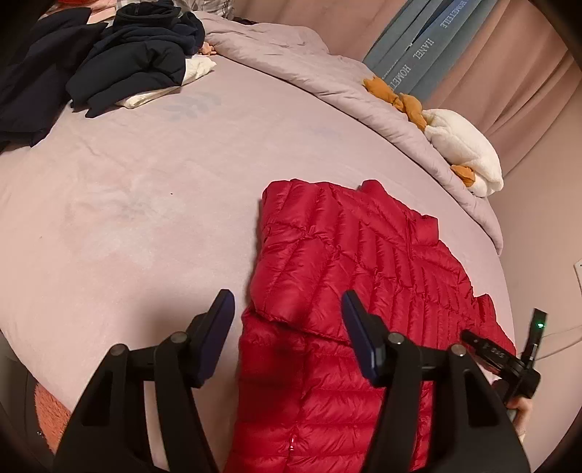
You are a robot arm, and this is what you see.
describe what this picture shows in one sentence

Black gripper fingers are positioned over a red puffer jacket spread on a pale pink bed-like surface, with dark folded clothes at the upper left and a white and orange plush toy near the far edge.

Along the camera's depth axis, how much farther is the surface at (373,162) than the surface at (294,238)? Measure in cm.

~26.2 cm

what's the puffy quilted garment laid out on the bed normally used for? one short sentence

It is worn to keep a person warm in cold weather.

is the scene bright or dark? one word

Bright

